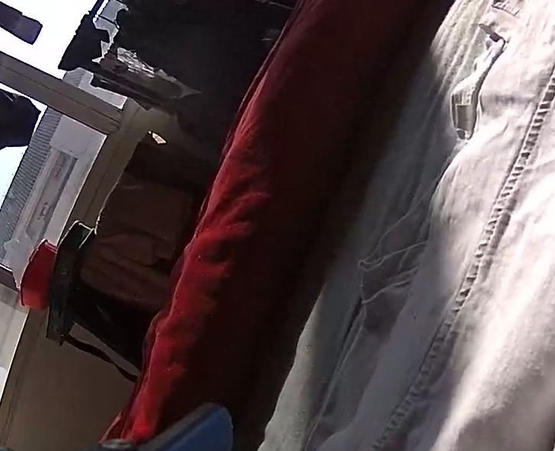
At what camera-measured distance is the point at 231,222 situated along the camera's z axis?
57.3cm

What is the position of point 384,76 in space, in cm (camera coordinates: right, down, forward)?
(10.4, -15.2, 55.6)

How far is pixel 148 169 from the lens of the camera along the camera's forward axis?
66.52 inches

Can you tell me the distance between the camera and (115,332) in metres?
1.661

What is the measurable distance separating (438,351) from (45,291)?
1.623 meters

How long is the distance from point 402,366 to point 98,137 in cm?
220.5

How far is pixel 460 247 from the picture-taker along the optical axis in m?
0.255

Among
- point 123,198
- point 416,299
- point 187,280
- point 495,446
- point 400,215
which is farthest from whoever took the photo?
point 123,198

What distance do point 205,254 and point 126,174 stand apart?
115.7cm

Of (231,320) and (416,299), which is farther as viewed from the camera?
(231,320)

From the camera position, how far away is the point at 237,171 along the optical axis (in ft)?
1.973

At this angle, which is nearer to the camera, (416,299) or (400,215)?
(416,299)

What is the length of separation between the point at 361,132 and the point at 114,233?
1215 mm

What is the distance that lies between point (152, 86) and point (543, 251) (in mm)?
1769

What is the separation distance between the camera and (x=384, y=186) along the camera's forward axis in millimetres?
417

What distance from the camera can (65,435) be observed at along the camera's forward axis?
2106mm

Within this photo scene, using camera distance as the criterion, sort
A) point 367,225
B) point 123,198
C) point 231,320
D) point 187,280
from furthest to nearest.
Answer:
1. point 123,198
2. point 187,280
3. point 231,320
4. point 367,225

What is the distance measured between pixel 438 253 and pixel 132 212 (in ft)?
4.756

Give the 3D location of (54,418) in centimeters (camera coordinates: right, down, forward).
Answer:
(-94.0, 74.5, 210.4)

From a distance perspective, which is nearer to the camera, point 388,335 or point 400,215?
point 388,335

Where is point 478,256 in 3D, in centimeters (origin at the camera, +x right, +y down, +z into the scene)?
(8.7, 1.3, 23.6)

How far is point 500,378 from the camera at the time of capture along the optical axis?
18.0 centimetres

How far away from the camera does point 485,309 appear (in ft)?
0.693
